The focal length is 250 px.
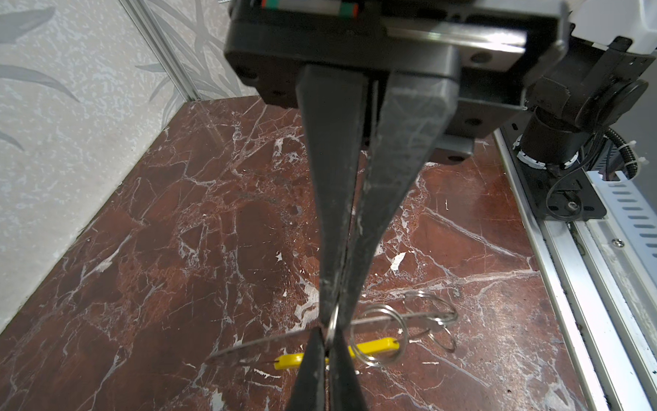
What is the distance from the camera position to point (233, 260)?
358mm

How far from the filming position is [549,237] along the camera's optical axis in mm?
293

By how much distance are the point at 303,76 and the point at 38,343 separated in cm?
51.5

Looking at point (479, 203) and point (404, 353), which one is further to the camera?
point (479, 203)

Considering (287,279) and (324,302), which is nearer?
(324,302)

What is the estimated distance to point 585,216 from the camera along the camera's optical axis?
0.952 ft

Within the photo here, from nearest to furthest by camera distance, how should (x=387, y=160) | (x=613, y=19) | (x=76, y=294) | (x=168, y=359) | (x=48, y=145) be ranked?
(x=387, y=160), (x=613, y=19), (x=168, y=359), (x=76, y=294), (x=48, y=145)

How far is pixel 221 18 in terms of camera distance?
0.57 meters

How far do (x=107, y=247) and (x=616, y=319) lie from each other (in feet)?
2.21

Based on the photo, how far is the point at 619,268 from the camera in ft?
0.85

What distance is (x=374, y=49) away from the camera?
70 mm

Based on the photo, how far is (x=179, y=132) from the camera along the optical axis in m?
0.58

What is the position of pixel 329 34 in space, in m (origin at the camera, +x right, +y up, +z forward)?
(0.000, 0.047, 0.072)

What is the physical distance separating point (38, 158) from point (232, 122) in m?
0.33

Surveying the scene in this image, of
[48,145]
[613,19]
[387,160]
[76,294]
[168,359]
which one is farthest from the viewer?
[48,145]

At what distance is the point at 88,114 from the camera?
495 mm

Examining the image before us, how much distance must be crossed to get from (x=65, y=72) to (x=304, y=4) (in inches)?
25.43

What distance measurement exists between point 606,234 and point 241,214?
47.3cm

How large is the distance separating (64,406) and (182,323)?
142mm

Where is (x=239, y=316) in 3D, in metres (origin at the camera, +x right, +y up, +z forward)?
(-0.110, -0.128, 0.310)

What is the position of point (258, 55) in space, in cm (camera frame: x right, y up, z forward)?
(-2.1, 4.2, 7.4)

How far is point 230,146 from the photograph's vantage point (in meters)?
0.52

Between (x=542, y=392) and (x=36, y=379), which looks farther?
(x=36, y=379)
